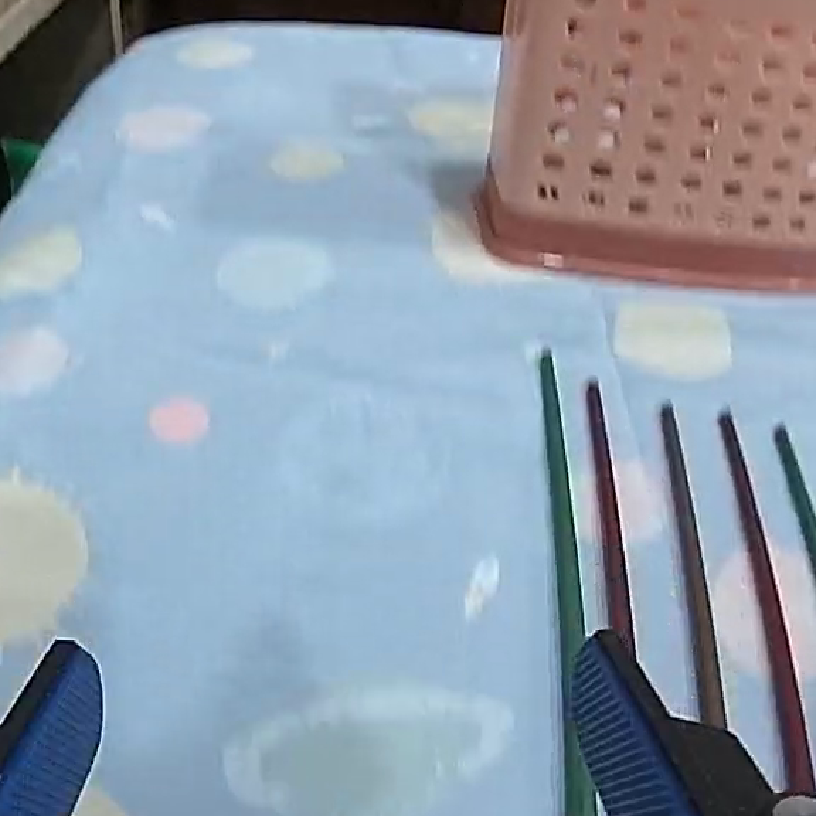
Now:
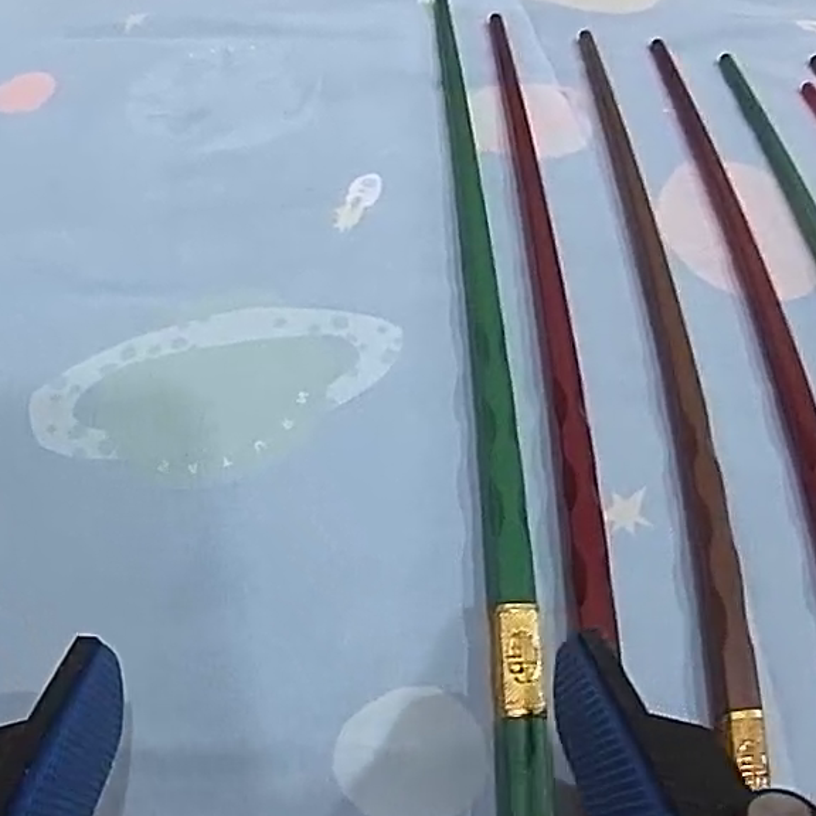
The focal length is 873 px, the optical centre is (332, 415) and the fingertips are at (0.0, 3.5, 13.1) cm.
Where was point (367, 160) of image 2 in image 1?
[487, 543]
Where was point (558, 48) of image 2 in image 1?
[643, 420]
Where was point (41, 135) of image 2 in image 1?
[201, 476]
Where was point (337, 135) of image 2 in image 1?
[462, 513]
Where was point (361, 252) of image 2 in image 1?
[483, 638]
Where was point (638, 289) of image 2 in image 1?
[692, 679]
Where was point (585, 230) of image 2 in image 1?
[657, 621]
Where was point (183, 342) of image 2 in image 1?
[346, 713]
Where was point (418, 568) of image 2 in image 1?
out of view
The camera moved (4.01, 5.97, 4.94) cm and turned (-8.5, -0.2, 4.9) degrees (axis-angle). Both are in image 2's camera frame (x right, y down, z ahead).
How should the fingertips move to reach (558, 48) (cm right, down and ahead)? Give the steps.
Match in image 1: (643, 420)
Lens distortion: too large to triangulate
Estimated depth: about 24.0 cm
Right of the camera: about 6.8 cm
Down from the camera: about -11.0 cm
From the fingertips = (right, down, depth) - fingertips = (6.8, -11.0, 24.0) - (0.0, 3.5, 13.1) = (6.8, -14.5, 10.9) cm
Between the fingers? no
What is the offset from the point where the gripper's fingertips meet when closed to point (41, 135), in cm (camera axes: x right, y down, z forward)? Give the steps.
Match in image 1: (201, 476)
Lens distortion: too large to triangulate
Estimated depth: about 22.3 cm
Right of the camera: about -8.0 cm
Down from the camera: about -7.8 cm
From the fingertips = (right, down, depth) - fingertips = (-8.0, -7.8, 22.3) - (0.0, 3.5, 13.1) = (-8.0, -11.3, 9.2) cm
Between the fingers? no
